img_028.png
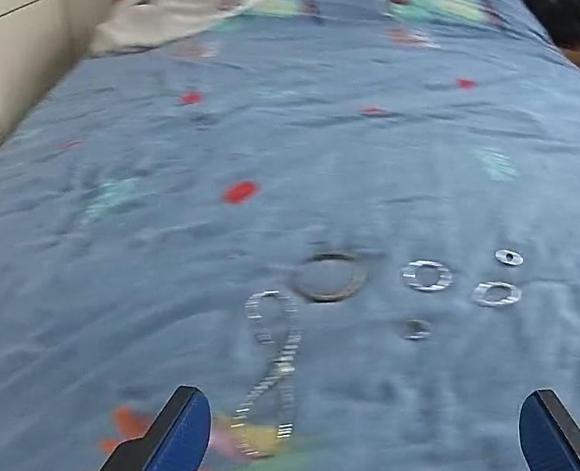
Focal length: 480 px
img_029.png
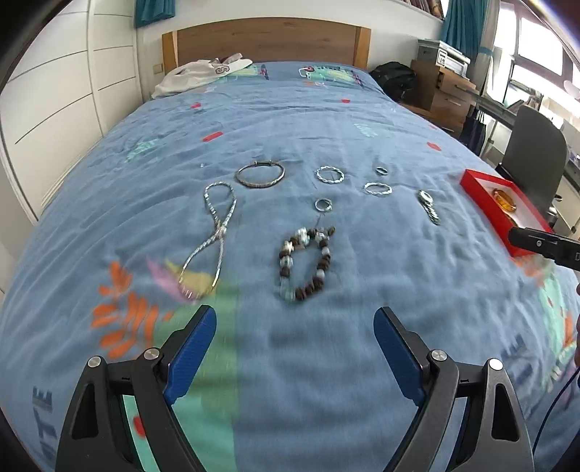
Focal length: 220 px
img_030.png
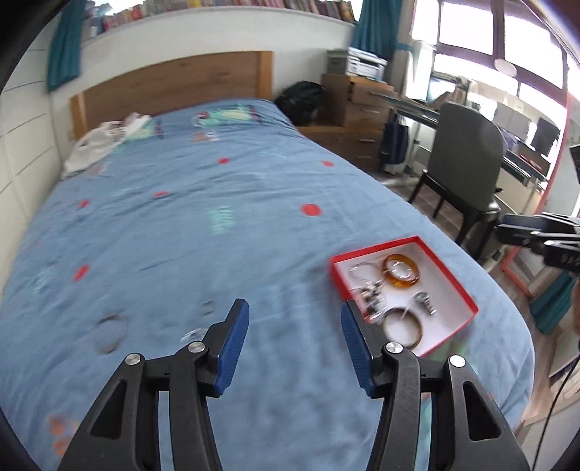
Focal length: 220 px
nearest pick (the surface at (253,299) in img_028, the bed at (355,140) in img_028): surface at (253,299) in img_028
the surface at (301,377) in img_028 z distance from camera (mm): 375
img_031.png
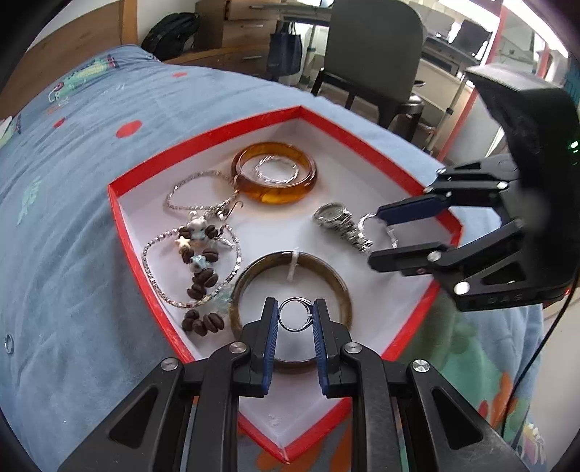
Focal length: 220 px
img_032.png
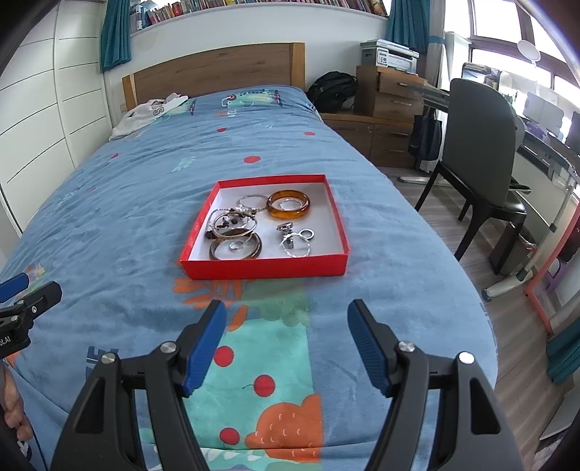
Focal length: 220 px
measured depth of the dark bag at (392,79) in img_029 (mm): 1176
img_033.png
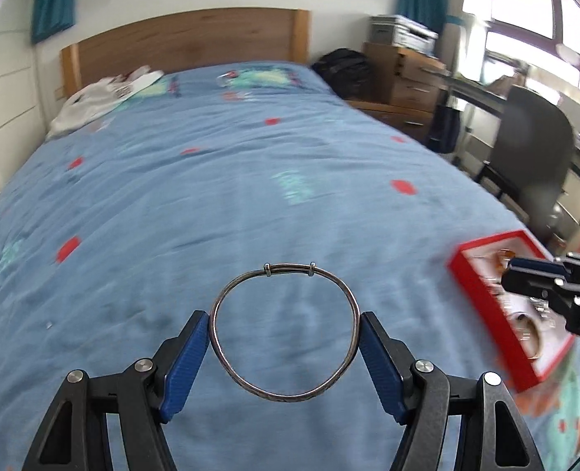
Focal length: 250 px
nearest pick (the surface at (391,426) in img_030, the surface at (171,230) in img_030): surface at (391,426) in img_030
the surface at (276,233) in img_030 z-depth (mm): 436
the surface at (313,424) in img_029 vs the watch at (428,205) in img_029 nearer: surface at (313,424) in img_029
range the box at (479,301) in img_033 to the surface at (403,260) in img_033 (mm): 111
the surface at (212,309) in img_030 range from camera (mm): 301
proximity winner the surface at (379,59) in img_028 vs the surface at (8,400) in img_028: surface at (8,400) in img_028
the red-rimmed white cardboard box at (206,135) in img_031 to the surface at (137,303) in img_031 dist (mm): 140
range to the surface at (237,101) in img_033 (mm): 778
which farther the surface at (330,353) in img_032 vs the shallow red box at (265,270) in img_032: shallow red box at (265,270) in img_032
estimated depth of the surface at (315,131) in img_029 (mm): 417
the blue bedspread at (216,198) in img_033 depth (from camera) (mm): 343
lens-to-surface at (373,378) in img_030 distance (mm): 65
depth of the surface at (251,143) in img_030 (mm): 827
